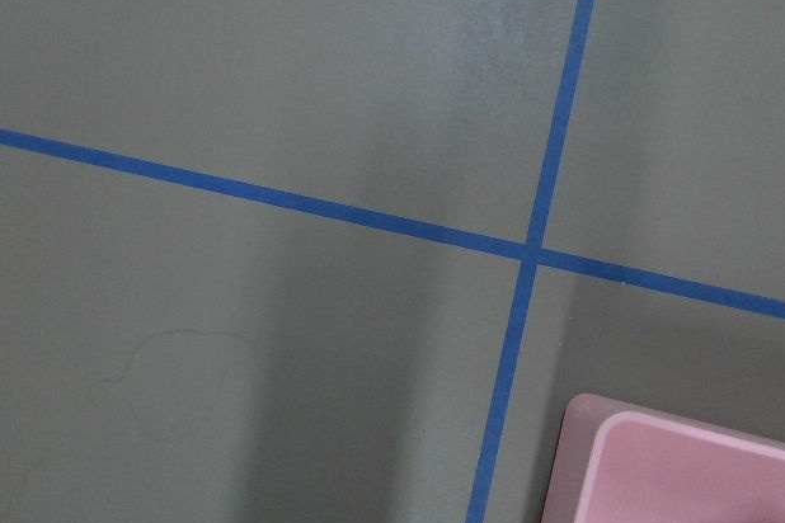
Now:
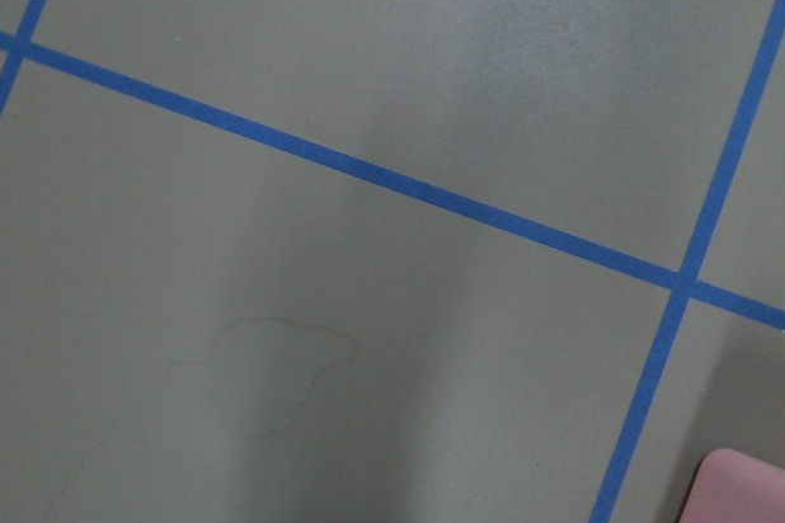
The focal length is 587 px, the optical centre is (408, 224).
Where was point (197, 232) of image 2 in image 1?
[106, 263]
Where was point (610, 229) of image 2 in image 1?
[462, 214]
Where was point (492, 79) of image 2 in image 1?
[347, 99]
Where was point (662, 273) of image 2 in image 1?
[511, 246]
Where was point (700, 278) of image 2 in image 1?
[544, 246]
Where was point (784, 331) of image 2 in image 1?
[623, 284]
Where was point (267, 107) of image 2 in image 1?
[157, 147]
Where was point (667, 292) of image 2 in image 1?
[518, 262]
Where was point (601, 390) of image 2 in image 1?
[471, 356]
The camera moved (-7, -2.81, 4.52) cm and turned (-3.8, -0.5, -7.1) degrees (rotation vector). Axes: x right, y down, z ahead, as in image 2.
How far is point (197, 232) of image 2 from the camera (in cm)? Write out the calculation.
Same point in image 1: (106, 263)
Lens distortion: small
With the camera's turn undone = (106, 263) rotated by (3.8, 0.5, 7.1) degrees = (112, 187)
Shift in x = 112 - 197 = -85 px
Pixels from centre = 112 - 408 = -296 px
Depth = (focal length * move right - pixels from centre * move ahead) / shift = (587 * (-7) - (-296) * 4.52) / (-85) = (-4109 - (-1337.92)) / (-85) = -2771.08 / (-85) = 32.6 cm
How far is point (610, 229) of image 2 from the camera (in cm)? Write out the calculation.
Same point in image 1: (462, 214)
Lens distortion: small
With the camera's turn undone = (462, 214) rotated by (3.8, 0.5, 7.1) degrees = (471, 182)
Shift in x = 471 - 610 = -139 px
Pixels from centre = 471 - 408 = 63 px
Depth = (focal length * move right - pixels from centre * move ahead) / shift = (587 * (-7) - 63 * 4.52) / (-139) = (-4109 - 284.76) / (-139) = -4393.76 / (-139) = 31.6 cm
